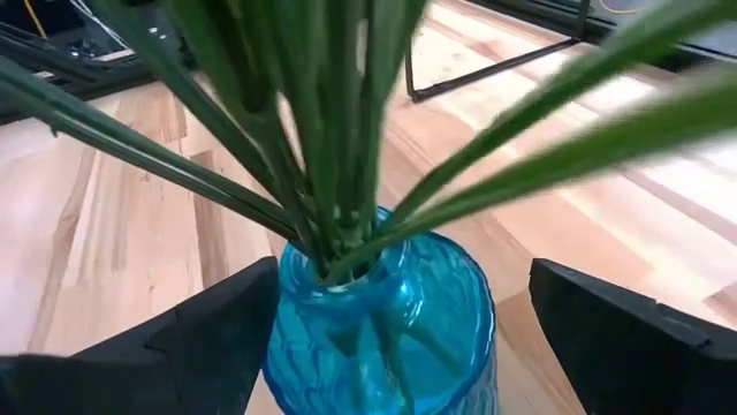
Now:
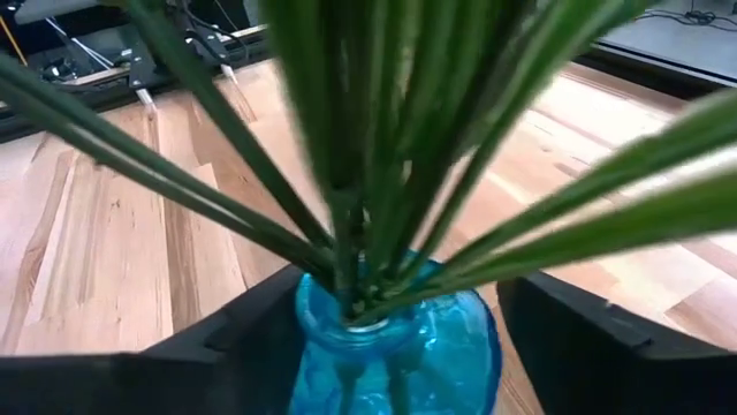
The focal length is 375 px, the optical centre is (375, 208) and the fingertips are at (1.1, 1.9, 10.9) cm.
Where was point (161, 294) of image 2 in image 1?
[192, 266]
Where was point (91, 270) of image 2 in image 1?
[124, 240]
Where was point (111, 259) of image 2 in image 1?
[142, 231]
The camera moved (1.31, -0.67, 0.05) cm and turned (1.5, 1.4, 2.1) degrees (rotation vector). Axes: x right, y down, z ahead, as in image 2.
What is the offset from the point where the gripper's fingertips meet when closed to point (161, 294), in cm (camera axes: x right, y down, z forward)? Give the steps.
Same point in image 1: (192, 266)
Lens distortion: small
With the camera's turn undone = (192, 266) rotated by (-1.5, -1.4, -2.1) degrees = (182, 284)
Shift in x = 182 − 161 = 21 px
Pixels from centre = 182 − 375 = -193 px
Depth = (focal length × move right − pixels from centre × move ahead) ÷ shift = (375 × 1.31 − (-193) × 0.05) ÷ 21 = (491.25 − (-9.65)) ÷ 21 = 500.9 ÷ 21 = 23.9 cm
Right of the camera ≈ -13.8 cm
Down from the camera ≈ 5.6 cm
Offset = (right, down, depth) − fingertips = (-13.8, 5.6, 23.9) − (1.1, 1.9, 10.9) = (-14.9, 3.7, 13.0) cm
Between the fingers? no
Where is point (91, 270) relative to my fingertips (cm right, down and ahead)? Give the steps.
Same point in image 1: (124, 240)
Lens distortion: small
With the camera's turn undone = (124, 240) rotated by (-1.5, -1.4, -2.1) degrees = (111, 260)
Shift in x = 111 − 91 = 20 px
Pixels from centre = 111 − 375 = -264 px
Depth = (focal length × move right − pixels from centre × move ahead) ÷ shift = (375 × 1.31 − (-264) × 0.05) ÷ 20 = (491.25 − (-13.2)) ÷ 20 = 504.45 ÷ 20 = 25.2 cm
Right of the camera ≈ -19.4 cm
Down from the camera ≈ 4.2 cm
Offset = (right, down, depth) − fingertips = (-19.4, 4.2, 25.2) − (1.1, 1.9, 10.9) = (-20.5, 2.3, 14.3) cm
Between the fingers? no
